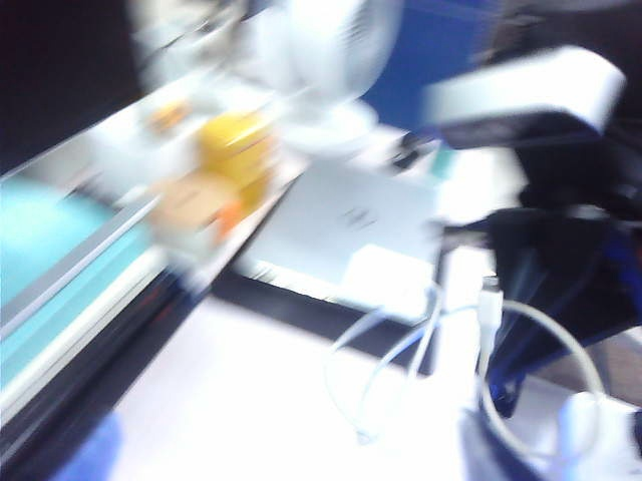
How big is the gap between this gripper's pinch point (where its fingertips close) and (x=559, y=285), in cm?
15.1

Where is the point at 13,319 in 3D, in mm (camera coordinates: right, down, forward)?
(-237, 58, 343)

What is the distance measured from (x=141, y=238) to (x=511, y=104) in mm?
382

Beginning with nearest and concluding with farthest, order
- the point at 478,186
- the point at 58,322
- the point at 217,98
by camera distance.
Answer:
1. the point at 58,322
2. the point at 217,98
3. the point at 478,186

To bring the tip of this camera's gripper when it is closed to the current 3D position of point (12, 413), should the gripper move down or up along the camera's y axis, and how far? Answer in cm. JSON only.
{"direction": "down", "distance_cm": 8.9}

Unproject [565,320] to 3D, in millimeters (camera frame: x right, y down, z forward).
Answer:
(108, 36, 210)

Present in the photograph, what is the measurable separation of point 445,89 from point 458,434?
352 millimetres

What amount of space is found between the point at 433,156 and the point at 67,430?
0.691 metres

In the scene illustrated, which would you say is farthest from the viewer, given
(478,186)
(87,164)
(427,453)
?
(478,186)

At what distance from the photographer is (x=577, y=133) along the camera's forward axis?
0.186m

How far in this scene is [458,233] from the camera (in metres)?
0.288

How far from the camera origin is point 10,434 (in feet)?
1.080

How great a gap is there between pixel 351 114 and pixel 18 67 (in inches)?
22.91

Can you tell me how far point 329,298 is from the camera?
0.530m

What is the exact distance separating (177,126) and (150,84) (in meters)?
0.064

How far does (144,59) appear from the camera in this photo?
47.9 centimetres

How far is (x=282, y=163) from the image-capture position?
76.5cm

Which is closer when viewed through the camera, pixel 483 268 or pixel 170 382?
pixel 170 382

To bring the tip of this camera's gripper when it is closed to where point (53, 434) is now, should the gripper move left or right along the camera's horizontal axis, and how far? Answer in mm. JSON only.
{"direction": "left", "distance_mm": 204}

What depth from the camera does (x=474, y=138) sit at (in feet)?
0.671

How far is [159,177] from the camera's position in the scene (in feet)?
1.816

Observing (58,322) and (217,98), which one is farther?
(217,98)

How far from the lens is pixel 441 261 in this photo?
0.619 meters

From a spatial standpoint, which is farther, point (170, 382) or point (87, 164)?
point (87, 164)

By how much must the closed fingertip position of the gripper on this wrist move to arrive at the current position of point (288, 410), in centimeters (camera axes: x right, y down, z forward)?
(-2.9, 12.1, 33.3)

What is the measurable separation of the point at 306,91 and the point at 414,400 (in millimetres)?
515

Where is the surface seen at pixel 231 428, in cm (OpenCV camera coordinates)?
(-8.8, 16.7, 40.7)
